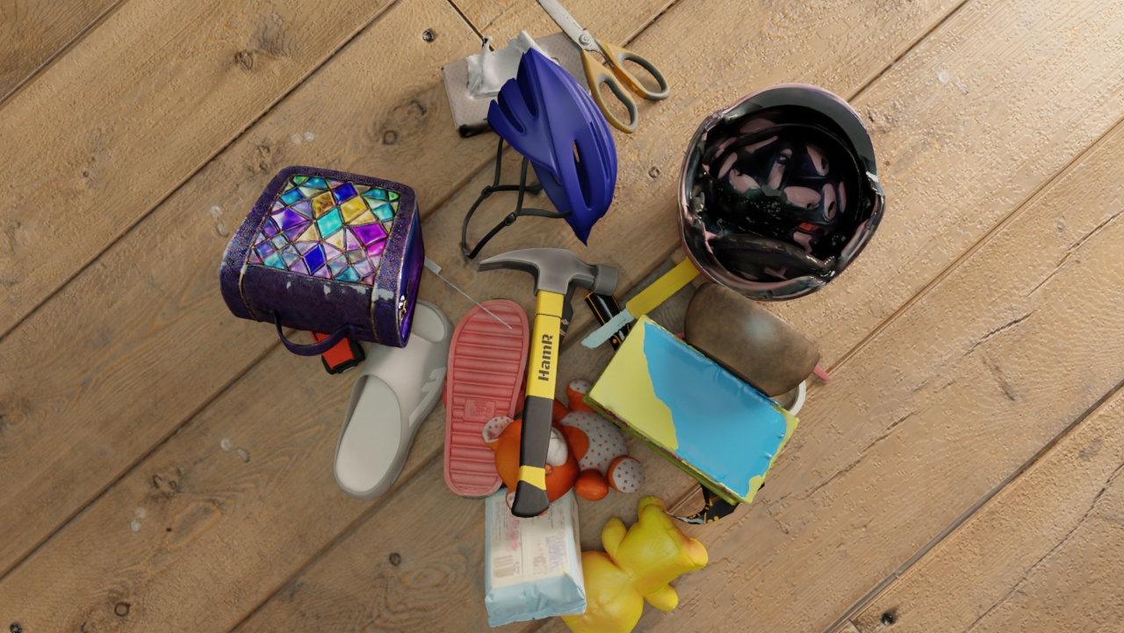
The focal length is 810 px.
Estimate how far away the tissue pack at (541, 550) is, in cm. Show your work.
Edges: (503, 489), (503, 624)
True size parallel to the image plane ~ 16.1 cm
Size in the image = 624 - 489 = 135 px
Distance from the camera = focal length * true size / size in the image = 810 * 16.1 / 135 = 96.6 cm
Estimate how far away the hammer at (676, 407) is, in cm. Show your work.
Edges: (599, 374), (763, 485)
True size parallel to the image plane ~ 24.2 cm
Size in the image = sqrt((763 - 599)**2 + (485 - 374)**2) = 198 px
Distance from the camera = focal length * true size / size in the image = 810 * 24.2 / 198 = 99.0 cm
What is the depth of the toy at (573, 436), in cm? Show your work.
Edges: (505, 499), (626, 442)
True size parallel to the image plane ~ 15.9 cm
Size in the image = sqrt((626 - 505)**2 + (499 - 442)**2) = 134 px
Distance from the camera = focal length * true size / size in the image = 810 * 15.9 / 134 = 96.1 cm
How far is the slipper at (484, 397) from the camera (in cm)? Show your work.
Edges: (496, 299), (468, 497)
True size parallel to the image plane ~ 25.1 cm
Size in the image = sqrt((496 - 468)**2 + (497 - 299)**2) = 200 px
Distance from the camera = focal length * true size / size in the image = 810 * 25.1 / 200 = 101.7 cm
